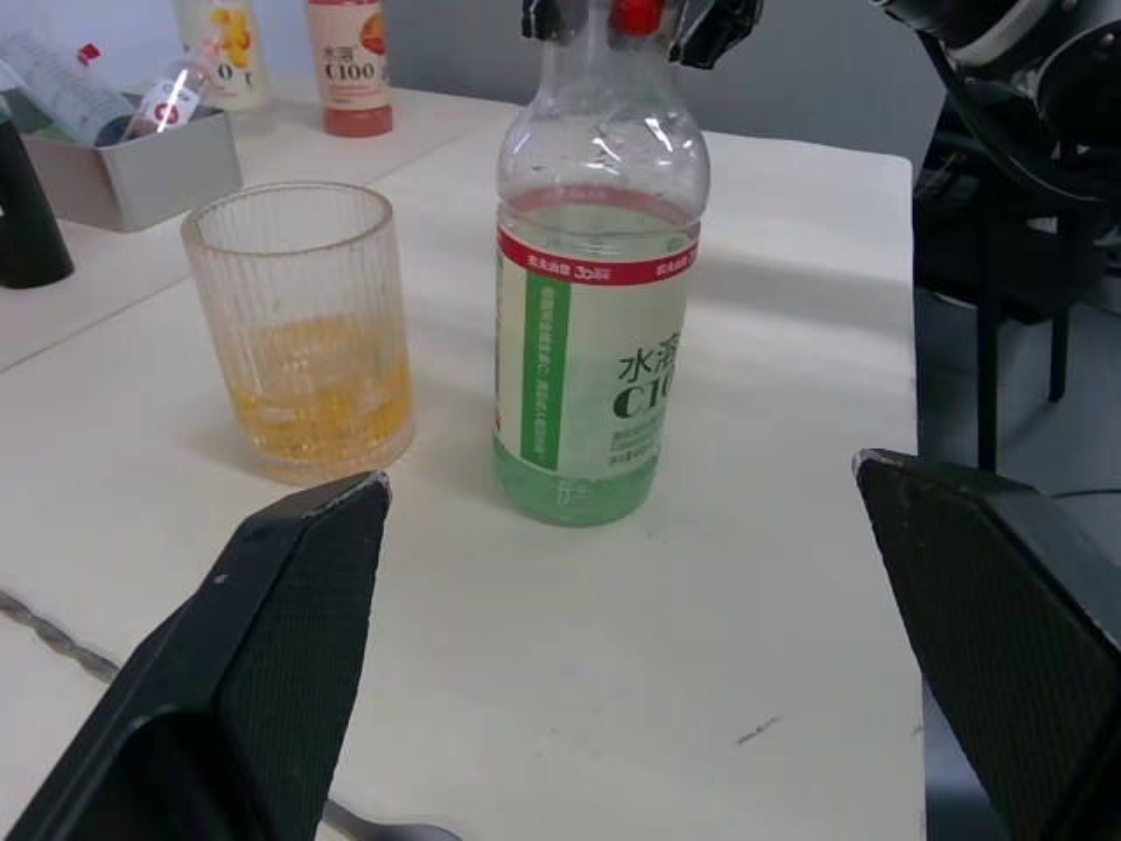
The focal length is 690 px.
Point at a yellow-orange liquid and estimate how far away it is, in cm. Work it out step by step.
Position in the image: (324, 395)
Endpoints: (230, 393), (410, 393)
Size in pixels = 410 - 230 = 180 px
Physical size ≈ 6.4 cm
Depth = focal length × physical size / size in pixels = 690 × 6.4 / 180 = 24.5 cm
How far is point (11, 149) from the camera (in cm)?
34.2
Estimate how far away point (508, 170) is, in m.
0.19
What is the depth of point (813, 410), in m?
0.31
